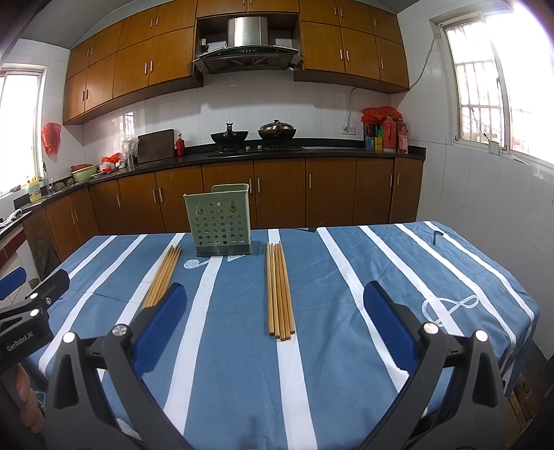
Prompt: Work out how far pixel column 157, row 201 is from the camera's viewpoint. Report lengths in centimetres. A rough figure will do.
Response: 147 cm

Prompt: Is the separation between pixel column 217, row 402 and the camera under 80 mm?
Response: no

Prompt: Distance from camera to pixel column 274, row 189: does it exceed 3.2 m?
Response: no

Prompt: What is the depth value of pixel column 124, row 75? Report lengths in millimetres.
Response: 1170 mm

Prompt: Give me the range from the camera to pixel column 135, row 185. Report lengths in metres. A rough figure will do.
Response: 1.40 m

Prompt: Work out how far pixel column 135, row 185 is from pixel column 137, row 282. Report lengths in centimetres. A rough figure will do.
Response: 141 cm

